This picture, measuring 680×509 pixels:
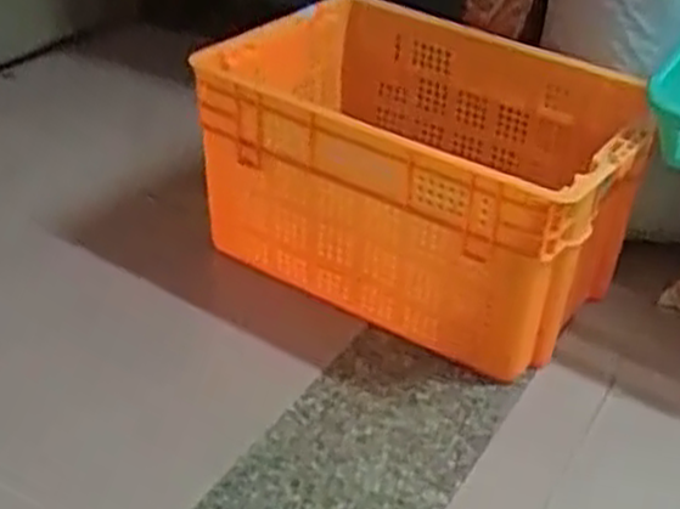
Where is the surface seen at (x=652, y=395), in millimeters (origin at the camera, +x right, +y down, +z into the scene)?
(451, 203, 1366)

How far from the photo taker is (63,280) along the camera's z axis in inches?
61.89

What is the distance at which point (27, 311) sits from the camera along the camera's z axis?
1.589 metres

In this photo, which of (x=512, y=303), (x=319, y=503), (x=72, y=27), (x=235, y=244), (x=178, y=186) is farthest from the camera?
(x=72, y=27)

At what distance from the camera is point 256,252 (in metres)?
1.460

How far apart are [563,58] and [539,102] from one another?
0.075 metres

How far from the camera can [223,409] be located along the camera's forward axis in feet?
4.772

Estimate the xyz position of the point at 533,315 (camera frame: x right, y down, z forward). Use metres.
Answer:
(0.254, 0.080, 1.259)

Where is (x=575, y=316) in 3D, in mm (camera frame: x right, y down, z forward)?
(357, 94, 1446)

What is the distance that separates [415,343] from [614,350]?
300mm

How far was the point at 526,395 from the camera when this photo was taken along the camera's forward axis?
1373 millimetres

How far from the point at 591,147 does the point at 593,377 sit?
35.4cm

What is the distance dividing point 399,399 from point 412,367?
0.116m

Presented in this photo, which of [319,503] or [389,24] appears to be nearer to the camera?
[319,503]

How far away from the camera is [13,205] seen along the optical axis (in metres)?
1.675

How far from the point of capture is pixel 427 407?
1.279 m

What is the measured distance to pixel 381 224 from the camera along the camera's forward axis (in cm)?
129.8

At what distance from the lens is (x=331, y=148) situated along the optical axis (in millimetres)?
1268

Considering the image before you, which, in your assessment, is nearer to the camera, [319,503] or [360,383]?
[319,503]

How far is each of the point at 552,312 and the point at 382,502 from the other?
0.357 meters

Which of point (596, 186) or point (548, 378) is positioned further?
point (548, 378)

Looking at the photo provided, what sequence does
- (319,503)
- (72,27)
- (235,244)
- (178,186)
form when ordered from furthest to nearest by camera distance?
(72,27), (178,186), (235,244), (319,503)

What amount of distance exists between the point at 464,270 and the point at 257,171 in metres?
0.317
